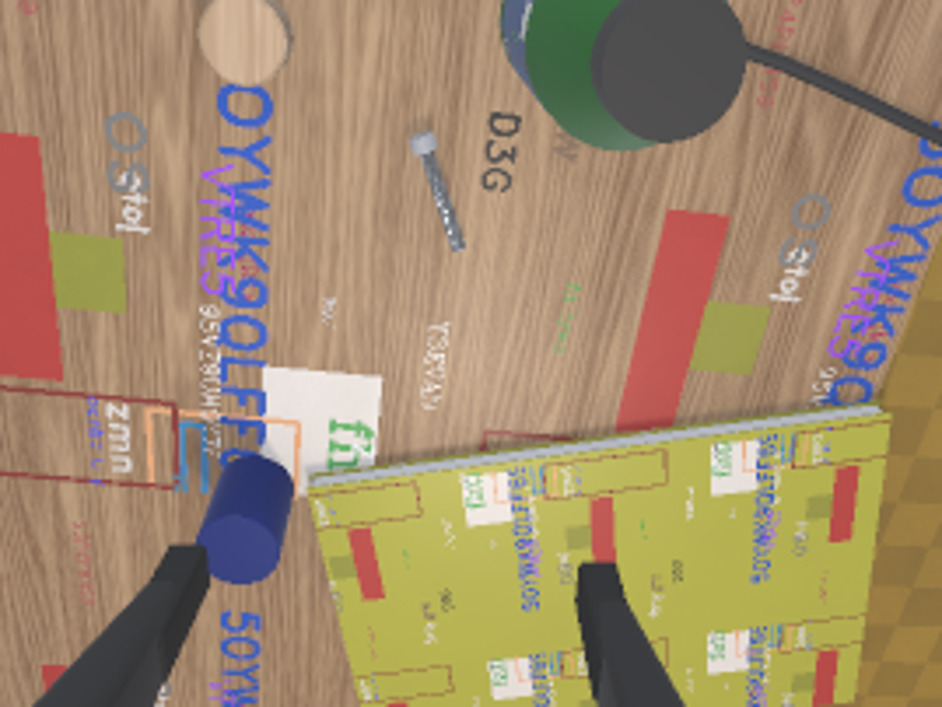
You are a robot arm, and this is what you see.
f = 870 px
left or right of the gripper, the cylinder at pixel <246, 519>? Left.
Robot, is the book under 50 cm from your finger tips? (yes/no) Yes.
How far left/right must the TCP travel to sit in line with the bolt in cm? Right by 0.4 cm.
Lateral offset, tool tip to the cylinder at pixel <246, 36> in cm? Left by 5.6 cm.
